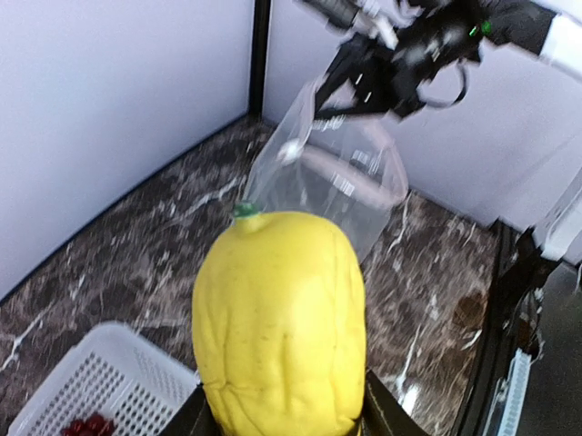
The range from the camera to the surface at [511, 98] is 48.5 cm.
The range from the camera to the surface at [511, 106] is 49.4 cm.
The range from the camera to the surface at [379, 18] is 22.2 cm.
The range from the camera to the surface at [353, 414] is 6.6 cm.
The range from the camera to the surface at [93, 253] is 48.2 cm.
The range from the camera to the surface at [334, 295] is 6.4 cm.
